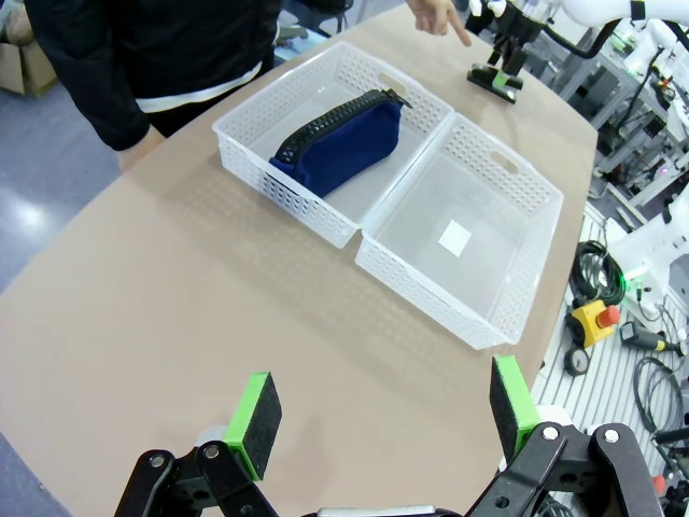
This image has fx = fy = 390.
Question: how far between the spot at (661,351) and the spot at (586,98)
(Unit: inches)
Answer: 84.8 in

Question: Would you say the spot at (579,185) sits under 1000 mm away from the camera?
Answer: yes

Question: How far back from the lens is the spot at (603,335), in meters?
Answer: 0.636 m

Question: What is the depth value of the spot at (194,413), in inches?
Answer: 14.0 in

